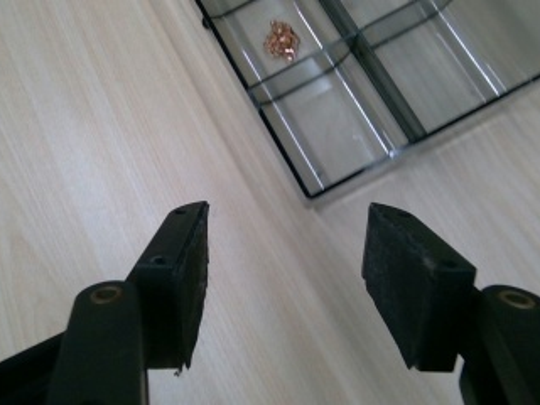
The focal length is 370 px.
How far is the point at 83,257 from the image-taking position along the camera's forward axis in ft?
0.616

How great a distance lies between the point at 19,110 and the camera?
20.2 centimetres

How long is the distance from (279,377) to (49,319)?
0.397 ft

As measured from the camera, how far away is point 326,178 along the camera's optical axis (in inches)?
7.37

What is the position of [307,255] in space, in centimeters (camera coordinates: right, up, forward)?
(1.8, -2.6, 18.2)

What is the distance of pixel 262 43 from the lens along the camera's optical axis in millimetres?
200

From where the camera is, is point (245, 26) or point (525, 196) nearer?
point (525, 196)

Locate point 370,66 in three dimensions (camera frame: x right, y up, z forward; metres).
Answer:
(0.051, 0.069, 0.189)

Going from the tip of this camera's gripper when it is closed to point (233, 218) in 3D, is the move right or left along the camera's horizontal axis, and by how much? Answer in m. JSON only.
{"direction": "left", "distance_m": 0.022}

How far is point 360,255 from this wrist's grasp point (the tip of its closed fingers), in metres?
0.082

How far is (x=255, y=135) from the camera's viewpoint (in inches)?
7.60

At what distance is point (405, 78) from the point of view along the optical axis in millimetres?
193

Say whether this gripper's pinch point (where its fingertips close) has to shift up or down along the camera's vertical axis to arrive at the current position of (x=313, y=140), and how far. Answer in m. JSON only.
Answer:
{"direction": "up", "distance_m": 0.038}

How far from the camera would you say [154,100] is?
199mm

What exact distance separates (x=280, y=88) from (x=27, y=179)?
14.8 centimetres

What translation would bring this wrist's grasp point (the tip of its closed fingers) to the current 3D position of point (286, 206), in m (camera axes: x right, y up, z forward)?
(0.005, 0.004, 0.074)

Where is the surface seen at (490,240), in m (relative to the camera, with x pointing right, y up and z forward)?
(0.105, -0.018, 0.179)

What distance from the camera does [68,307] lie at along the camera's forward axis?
0.184 m

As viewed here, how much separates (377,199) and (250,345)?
0.095 metres

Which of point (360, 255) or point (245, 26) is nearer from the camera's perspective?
point (360, 255)

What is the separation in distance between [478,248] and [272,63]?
0.139 m

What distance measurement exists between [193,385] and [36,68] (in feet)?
0.646

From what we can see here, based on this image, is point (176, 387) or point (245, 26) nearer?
point (176, 387)

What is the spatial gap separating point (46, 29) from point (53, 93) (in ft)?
0.137

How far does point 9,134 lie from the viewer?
20.0 centimetres
